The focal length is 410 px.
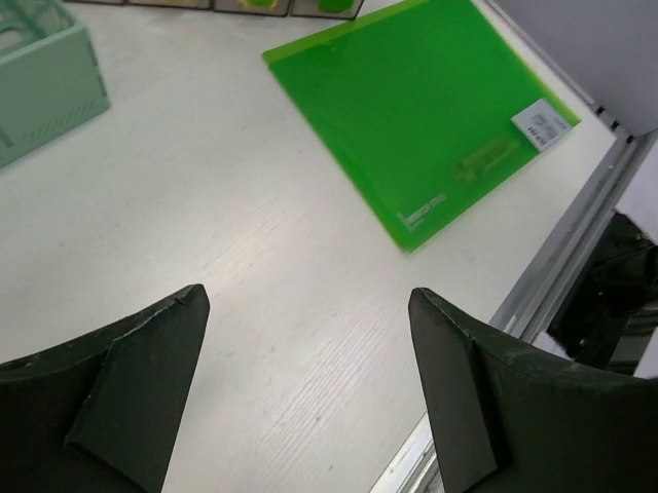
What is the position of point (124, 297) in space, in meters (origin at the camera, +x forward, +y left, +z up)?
(0.306, 0.150, -0.036)

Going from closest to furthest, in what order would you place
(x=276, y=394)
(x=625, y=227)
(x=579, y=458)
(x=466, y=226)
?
(x=579, y=458)
(x=276, y=394)
(x=466, y=226)
(x=625, y=227)

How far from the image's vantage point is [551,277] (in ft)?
1.422

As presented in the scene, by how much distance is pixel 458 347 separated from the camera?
0.323 ft

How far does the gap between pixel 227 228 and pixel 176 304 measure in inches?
8.92

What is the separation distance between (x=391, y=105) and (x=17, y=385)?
43.0 centimetres

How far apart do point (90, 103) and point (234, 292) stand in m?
0.192

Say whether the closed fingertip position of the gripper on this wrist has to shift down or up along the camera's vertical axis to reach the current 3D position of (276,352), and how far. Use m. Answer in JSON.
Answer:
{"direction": "down", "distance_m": 0.066}

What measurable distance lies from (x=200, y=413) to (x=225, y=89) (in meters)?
0.287

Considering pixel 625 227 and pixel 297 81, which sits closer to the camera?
pixel 297 81

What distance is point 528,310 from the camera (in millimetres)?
413

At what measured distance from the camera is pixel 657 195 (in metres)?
0.521

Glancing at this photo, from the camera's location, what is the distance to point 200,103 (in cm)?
37.1

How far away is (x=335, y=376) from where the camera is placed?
33.5 centimetres

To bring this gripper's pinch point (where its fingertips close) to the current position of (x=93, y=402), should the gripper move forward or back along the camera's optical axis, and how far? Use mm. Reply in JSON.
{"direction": "back", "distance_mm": 70}

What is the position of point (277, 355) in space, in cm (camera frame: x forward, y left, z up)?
(32.6, 3.6, -8.5)

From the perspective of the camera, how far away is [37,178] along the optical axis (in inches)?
12.26

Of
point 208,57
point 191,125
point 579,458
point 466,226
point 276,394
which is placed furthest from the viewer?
point 466,226

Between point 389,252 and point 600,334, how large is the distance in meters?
0.251

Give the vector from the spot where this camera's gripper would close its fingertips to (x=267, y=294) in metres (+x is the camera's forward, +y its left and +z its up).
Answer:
(0.189, 0.039, -0.020)

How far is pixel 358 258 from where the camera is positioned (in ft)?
1.222

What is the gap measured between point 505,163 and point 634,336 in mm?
247

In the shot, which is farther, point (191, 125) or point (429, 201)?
point (429, 201)

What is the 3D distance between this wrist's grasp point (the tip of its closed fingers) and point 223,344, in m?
0.191

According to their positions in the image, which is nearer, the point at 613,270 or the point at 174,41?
the point at 174,41

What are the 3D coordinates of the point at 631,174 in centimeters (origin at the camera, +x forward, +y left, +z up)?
(51.8, -40.3, 9.9)

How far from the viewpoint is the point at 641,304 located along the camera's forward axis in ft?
1.348
